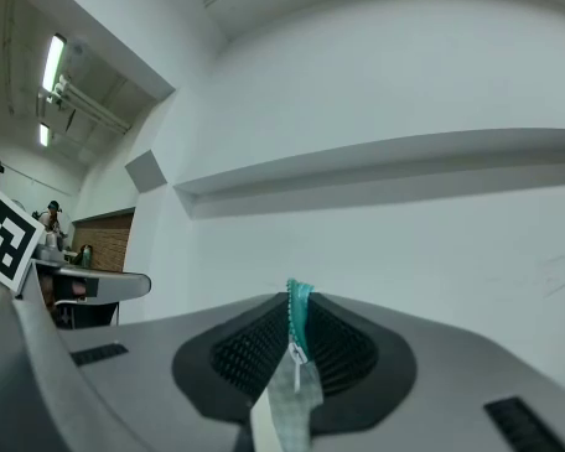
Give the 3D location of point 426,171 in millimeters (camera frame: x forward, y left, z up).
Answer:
(551, -526, 186)

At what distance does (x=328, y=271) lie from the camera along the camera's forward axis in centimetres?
64.8

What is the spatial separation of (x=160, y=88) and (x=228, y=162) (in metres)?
0.941

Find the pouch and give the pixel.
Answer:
[285, 422]

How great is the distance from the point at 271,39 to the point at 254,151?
1106mm

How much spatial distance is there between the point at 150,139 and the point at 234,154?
0.590m

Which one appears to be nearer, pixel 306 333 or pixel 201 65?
pixel 306 333

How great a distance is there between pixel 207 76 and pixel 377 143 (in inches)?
59.56

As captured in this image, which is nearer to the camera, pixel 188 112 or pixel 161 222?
pixel 161 222

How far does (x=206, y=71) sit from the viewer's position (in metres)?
1.189

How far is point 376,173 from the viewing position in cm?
63.8

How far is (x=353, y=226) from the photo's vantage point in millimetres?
641

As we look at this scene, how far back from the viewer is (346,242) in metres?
0.642

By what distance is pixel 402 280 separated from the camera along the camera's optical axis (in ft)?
1.744

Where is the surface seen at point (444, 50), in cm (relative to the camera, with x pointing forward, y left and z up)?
(41.6, -68.9, 73.3)

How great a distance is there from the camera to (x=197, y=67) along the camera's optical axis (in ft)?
3.666

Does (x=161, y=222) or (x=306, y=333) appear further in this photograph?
(x=161, y=222)

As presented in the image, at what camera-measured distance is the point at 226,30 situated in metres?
1.246
